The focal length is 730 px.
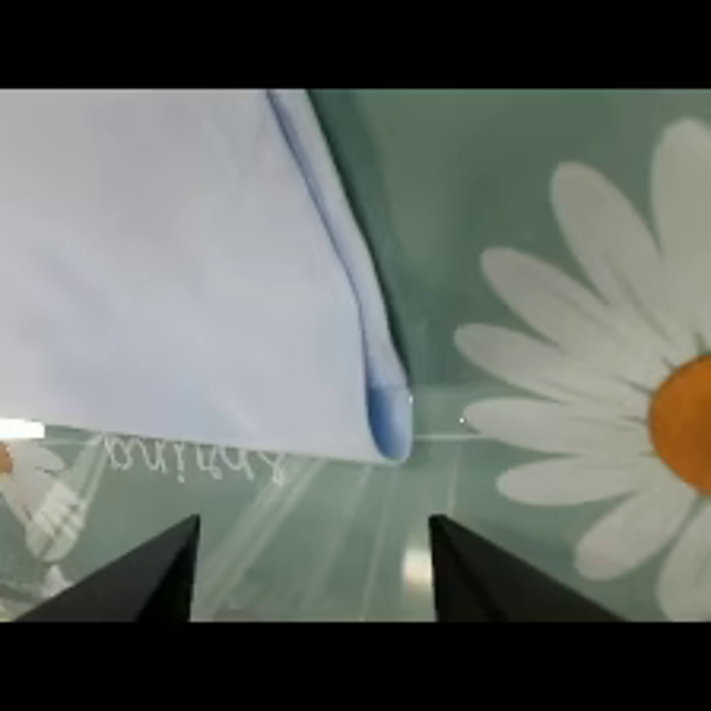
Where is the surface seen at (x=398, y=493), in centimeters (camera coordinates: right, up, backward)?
(2.5, -2.7, -20.2)

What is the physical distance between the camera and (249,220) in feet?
0.567

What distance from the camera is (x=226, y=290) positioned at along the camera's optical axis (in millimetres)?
190

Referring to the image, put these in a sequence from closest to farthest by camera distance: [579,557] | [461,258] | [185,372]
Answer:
[461,258], [579,557], [185,372]

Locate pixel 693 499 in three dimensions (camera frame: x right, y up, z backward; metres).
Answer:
(0.080, -0.022, -0.152)

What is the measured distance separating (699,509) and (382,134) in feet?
0.332

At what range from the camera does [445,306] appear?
0.514 ft

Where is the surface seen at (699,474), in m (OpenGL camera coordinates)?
(0.079, -0.016, -0.148)

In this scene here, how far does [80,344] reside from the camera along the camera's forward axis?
0.786ft

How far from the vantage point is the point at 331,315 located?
176mm

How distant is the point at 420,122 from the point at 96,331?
0.433ft

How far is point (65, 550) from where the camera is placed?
0.368m

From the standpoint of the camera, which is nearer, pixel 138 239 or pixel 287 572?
pixel 138 239

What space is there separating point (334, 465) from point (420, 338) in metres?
0.059

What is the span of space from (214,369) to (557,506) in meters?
0.101

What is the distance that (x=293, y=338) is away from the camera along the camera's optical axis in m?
0.188

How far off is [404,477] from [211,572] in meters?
0.126

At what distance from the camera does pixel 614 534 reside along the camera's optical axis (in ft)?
0.555

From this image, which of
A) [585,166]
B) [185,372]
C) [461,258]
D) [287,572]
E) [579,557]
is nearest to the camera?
[585,166]

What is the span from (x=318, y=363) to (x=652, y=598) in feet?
0.324

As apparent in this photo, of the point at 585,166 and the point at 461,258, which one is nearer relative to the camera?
the point at 585,166

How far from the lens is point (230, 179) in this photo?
168mm
